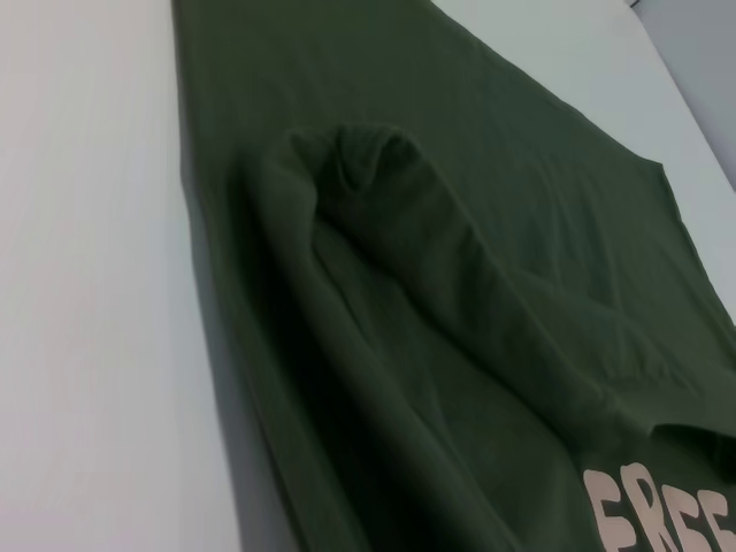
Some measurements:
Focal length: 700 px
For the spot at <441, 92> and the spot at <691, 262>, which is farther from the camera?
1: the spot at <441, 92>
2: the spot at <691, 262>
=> 2
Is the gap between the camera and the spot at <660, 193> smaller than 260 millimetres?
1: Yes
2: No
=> 2
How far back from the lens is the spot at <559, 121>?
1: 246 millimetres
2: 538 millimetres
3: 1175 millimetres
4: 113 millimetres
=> 2
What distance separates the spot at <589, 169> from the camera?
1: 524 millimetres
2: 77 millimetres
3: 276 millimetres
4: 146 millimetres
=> 1
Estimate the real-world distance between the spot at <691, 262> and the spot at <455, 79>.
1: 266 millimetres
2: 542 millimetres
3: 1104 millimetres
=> 1
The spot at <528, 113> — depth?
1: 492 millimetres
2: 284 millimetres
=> 1
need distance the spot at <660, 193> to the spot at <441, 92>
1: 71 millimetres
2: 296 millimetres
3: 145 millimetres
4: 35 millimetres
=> 2
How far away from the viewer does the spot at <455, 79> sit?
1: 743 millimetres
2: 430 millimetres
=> 2
